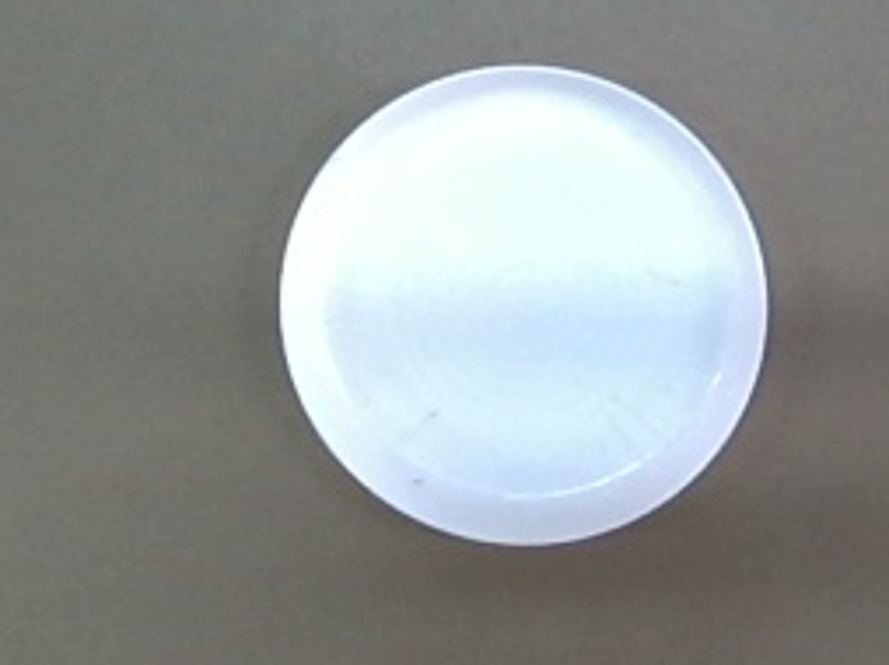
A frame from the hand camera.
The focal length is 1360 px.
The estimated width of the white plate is 18.4cm.
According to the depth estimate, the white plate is 52.7cm from the camera.
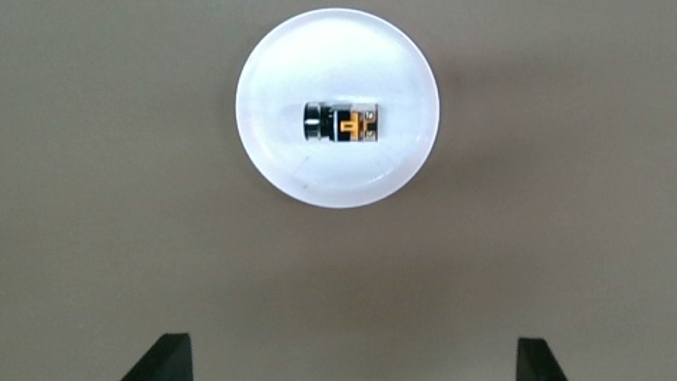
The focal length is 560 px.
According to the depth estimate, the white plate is 50.5cm from the camera.
